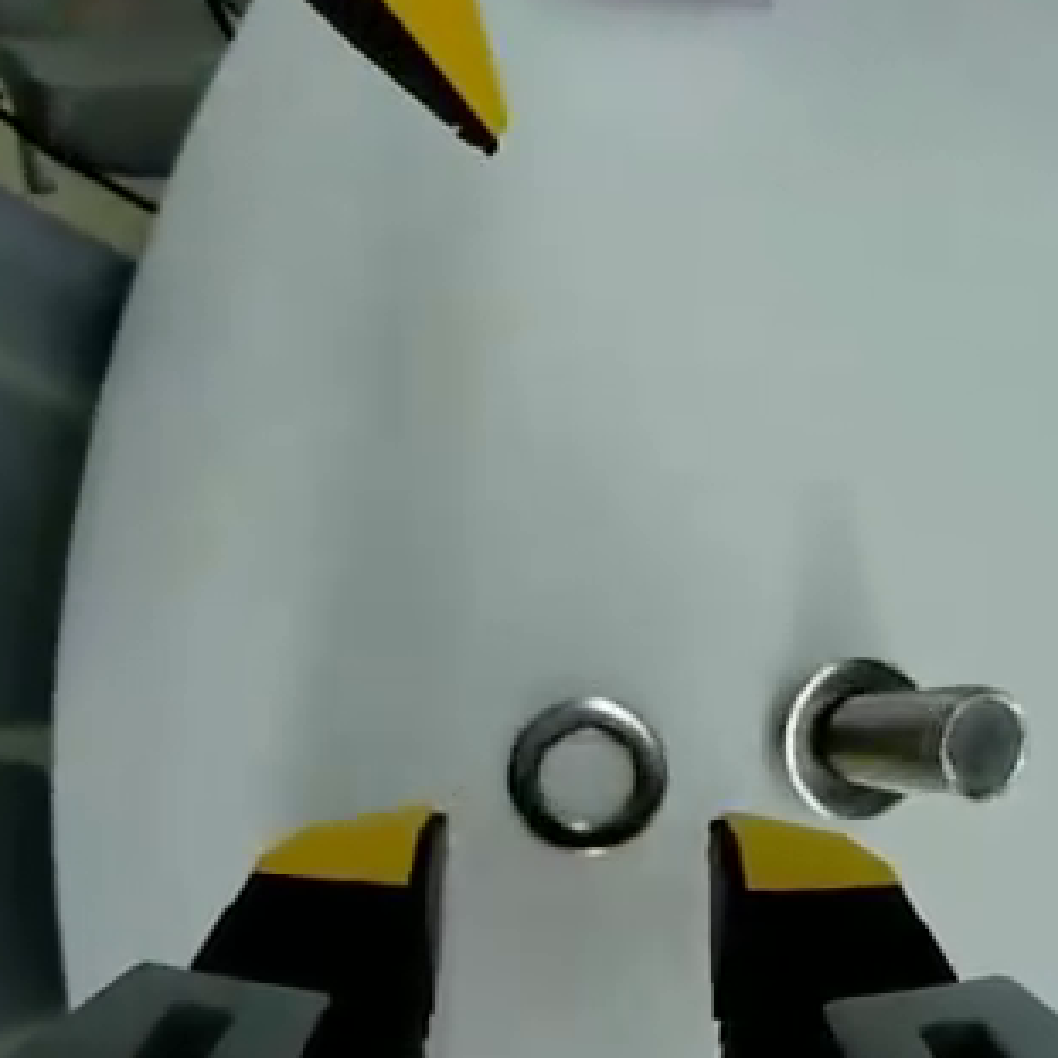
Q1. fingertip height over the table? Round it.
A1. 1 inch.

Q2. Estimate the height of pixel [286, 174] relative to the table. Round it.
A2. 0 inches.

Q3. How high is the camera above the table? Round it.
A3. 7 inches.

